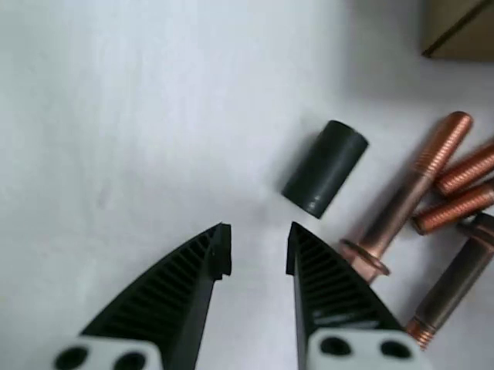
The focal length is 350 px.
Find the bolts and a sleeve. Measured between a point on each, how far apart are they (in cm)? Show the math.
Bolts: pixel (403, 202), depth ≈ 13.2 cm
Sleeve: pixel (324, 168), depth ≈ 12.8 cm
Offset across the image ≈ 3.3 cm
Depth offset = 13.2 − 12.8 = 0.4 cm
Straight-line distance = √(offset across the image² + depth offset²) = √(3.3² + 0.4²) = 3.3 cm
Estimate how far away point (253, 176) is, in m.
0.146
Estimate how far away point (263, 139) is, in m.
0.147
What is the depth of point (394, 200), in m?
0.134
